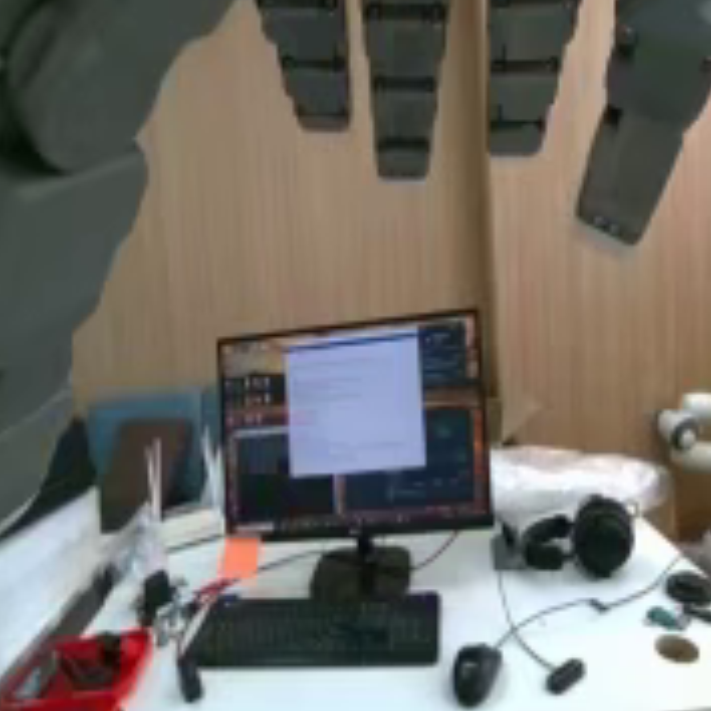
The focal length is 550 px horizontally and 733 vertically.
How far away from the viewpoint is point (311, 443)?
1123mm

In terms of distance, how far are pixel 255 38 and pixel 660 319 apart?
220.0cm

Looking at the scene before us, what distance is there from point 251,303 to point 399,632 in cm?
197.7

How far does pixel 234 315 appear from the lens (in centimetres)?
274.9

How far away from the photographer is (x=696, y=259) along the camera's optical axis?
2.570m

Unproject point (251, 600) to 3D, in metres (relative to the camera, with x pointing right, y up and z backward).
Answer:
(-0.204, -0.362, -1.088)

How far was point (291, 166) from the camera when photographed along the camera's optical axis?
8.790ft

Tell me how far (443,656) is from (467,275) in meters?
2.001

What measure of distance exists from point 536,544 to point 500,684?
31.9cm

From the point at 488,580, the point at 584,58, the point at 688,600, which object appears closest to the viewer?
the point at 688,600

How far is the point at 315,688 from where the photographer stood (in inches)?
34.20

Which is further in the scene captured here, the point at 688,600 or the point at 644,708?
the point at 688,600

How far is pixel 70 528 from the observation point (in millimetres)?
1288

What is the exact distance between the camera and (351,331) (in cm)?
111.3

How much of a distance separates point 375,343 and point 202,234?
6.065ft

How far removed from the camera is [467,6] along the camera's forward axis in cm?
259.5

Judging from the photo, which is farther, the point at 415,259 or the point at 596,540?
the point at 415,259

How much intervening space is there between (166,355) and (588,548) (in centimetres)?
224.0

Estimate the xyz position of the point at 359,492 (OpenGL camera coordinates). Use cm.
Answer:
(0.9, -20.5, -110.3)

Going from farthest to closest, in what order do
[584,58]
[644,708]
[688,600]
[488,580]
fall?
[584,58] > [488,580] > [688,600] > [644,708]

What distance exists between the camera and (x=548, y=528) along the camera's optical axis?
112.8 centimetres

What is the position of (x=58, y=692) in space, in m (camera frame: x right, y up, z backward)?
(-0.487, -0.418, -0.913)

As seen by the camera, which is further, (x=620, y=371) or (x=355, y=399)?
(x=620, y=371)
